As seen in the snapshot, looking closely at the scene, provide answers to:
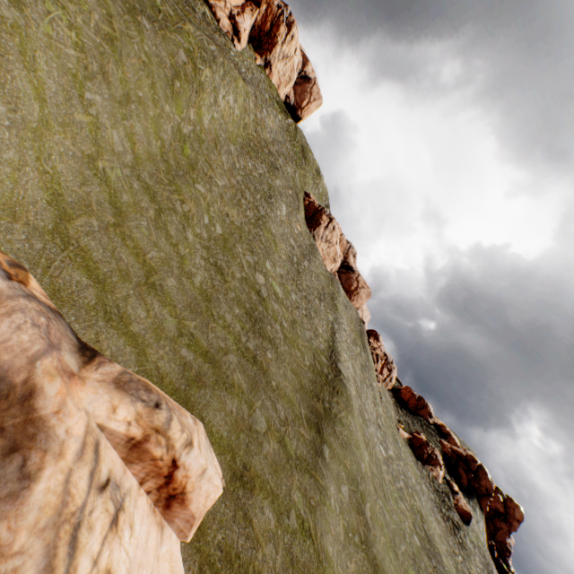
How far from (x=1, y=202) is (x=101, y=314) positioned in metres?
4.60

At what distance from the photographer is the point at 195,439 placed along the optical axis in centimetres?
942

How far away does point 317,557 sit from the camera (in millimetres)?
13414

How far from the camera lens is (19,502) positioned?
4.65 meters

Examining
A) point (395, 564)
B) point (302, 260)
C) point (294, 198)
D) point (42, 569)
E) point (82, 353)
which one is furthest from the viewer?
point (294, 198)

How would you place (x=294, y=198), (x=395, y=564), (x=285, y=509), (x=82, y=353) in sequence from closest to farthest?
(x=82, y=353)
(x=285, y=509)
(x=395, y=564)
(x=294, y=198)

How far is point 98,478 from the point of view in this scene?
253 inches

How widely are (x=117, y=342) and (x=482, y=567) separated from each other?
2095 inches

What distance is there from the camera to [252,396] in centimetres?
1652

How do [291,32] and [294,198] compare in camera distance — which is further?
[291,32]

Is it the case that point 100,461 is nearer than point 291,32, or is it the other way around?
point 100,461

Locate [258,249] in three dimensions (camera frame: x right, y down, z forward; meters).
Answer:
(-2.80, -3.68, 28.41)

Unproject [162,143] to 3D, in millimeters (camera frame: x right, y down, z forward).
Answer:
(-8568, -9929, 19797)

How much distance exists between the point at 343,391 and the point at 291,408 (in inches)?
366

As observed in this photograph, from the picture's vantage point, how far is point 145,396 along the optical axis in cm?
837

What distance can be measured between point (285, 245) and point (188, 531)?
3136 cm

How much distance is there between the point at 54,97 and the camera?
11.5m

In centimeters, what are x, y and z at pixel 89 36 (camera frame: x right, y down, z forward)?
(-967, -1226, 1404)

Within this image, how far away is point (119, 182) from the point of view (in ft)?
48.6

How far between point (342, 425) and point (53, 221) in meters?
22.6

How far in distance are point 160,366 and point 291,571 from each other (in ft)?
33.2

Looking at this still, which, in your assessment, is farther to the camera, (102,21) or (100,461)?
(102,21)

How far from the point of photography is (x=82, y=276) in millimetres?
10930
